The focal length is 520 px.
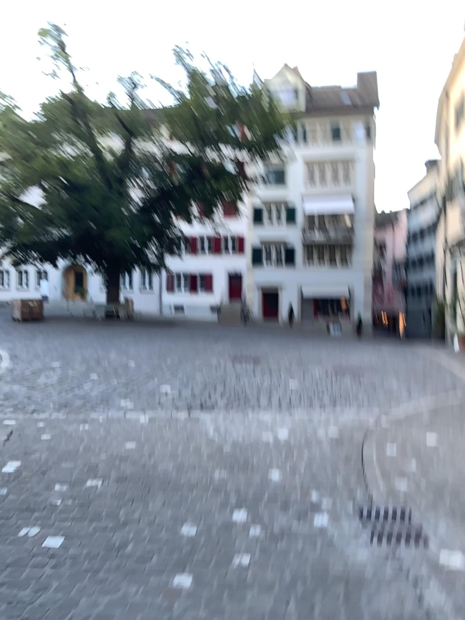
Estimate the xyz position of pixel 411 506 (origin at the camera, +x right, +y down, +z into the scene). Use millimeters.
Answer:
(1161, 1308, 3330)

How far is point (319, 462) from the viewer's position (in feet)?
13.4

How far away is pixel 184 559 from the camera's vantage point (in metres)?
2.64

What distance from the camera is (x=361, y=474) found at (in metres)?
3.86

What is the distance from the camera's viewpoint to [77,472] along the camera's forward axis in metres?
3.80

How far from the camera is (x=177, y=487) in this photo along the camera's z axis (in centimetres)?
359

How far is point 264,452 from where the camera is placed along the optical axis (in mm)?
4312

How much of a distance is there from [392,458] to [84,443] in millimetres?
2578

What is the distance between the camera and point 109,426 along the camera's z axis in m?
4.98

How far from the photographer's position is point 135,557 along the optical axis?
2.65 metres

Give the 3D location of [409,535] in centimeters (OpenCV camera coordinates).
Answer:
(102, 133, 296)

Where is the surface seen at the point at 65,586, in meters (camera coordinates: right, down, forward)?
(-0.76, 1.30, 2.38)

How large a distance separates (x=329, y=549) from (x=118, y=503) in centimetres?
134

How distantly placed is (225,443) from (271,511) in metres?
1.34

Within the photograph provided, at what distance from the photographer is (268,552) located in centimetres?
274
